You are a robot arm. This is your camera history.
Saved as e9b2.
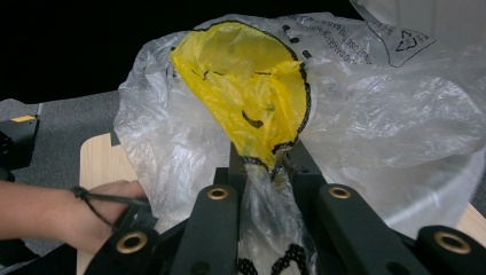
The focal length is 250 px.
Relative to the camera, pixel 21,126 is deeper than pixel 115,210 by 1027 millimetres.
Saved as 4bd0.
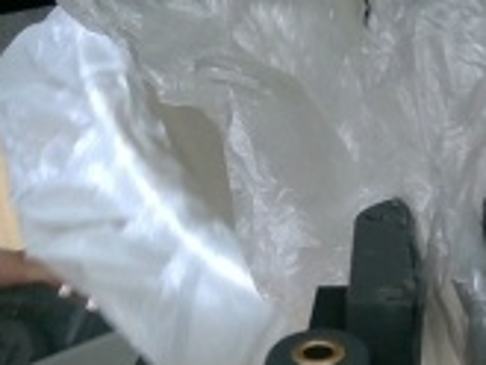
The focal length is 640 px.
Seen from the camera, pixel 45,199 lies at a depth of 204 millimetres.
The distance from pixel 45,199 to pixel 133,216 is 40 millimetres.
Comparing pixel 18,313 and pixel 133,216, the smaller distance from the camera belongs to pixel 133,216.
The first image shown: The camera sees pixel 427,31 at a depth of 188 millimetres.
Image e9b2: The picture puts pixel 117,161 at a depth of 446 millimetres.
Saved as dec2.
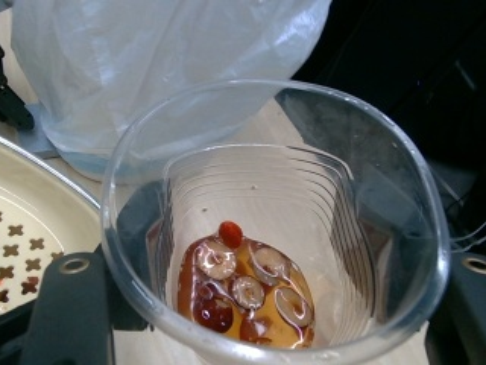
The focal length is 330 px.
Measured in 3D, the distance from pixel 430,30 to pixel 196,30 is 1524 millimetres.
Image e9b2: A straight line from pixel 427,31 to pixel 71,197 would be 390 millimetres long.
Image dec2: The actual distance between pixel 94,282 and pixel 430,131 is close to 2034 millimetres.
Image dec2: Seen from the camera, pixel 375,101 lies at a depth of 1625 millimetres.
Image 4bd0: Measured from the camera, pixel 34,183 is 212 millimetres away.
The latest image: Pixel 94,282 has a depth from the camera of 63 millimetres.
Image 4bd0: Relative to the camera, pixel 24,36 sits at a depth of 234 millimetres.
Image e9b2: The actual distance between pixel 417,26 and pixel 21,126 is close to 1696 millimetres.
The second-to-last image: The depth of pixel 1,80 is 243 millimetres.
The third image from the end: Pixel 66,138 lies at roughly 1263 millimetres from the camera.
